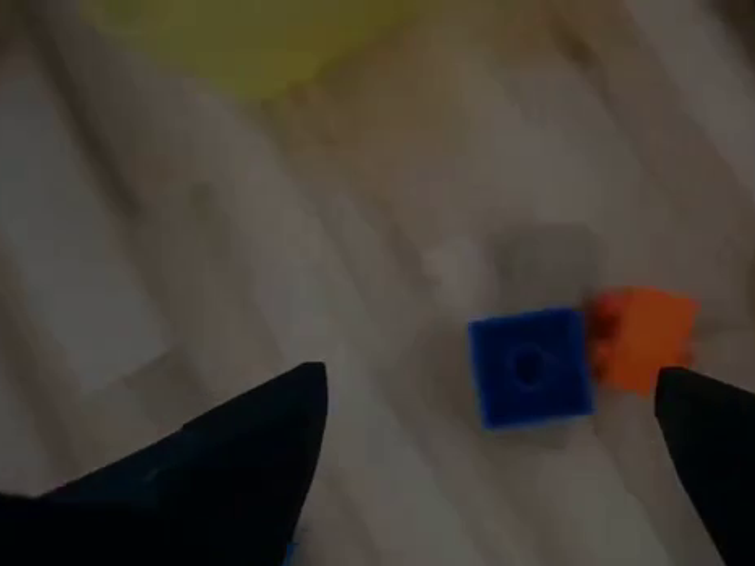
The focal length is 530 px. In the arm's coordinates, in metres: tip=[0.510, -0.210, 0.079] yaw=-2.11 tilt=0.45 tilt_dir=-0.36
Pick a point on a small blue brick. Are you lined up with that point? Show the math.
Small blue brick: at (530, 367)
Going straight down, the gripper lands at: (497, 371)
Offset right in the image ≈ 0.010 m
Offset up in the image ≈ 0.001 m
Image right, in the arm's axes = (cos(yaw), sin(yaw)) = (cos(-2.11), sin(-2.11)) = (-0.513, -0.858)
Image up, in the arm's axes = (-sin(yaw), cos(yaw)) = (0.858, -0.513)
Move = offset right × image right + offset up × image up = 0.010 × (-0.513, -0.858) + 0.001 × (0.858, -0.513) = (-0.004, -0.009) m
New position = tip + move = (0.510, -0.210) + (-0.004, -0.009) = (0.506, -0.219) m
Distance to move = √((-0.004)² + (-0.009)²) = 0.010 m
Lined up (within 0.02 m)? 0.010 < 0.02, so yes
